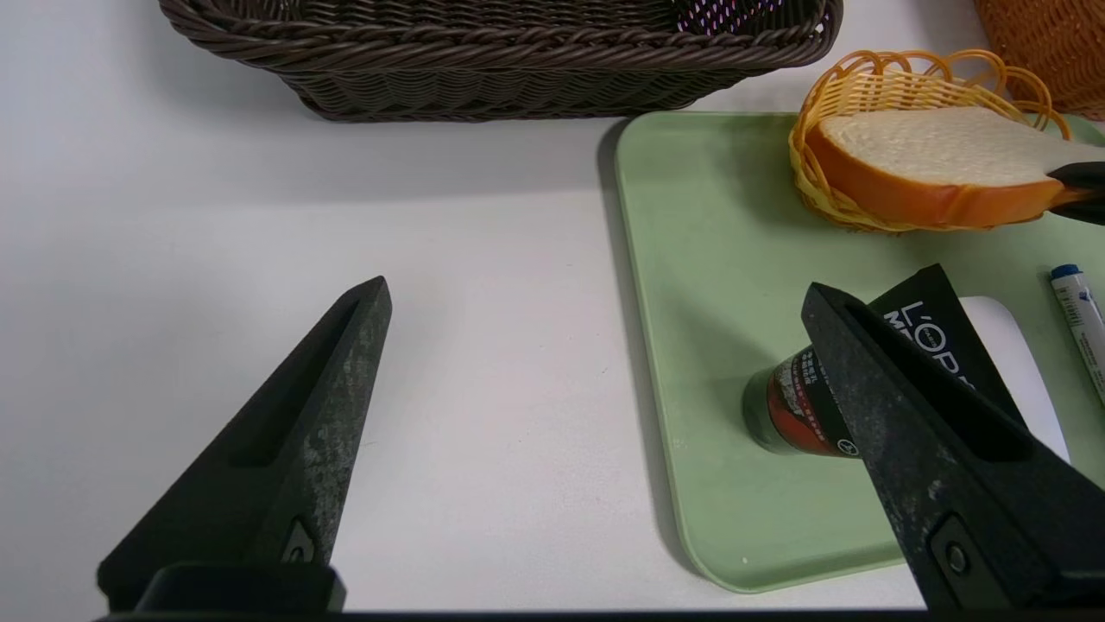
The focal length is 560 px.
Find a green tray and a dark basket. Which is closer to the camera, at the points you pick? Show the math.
Green tray: at (780, 517), depth ≈ 29.0 cm
Dark basket: at (382, 59), depth ≈ 21.6 cm
Compare the depths: 21.6 < 29.0
Closer to the camera: dark basket
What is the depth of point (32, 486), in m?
0.237
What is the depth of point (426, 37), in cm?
22.1
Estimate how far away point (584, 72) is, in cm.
26.0
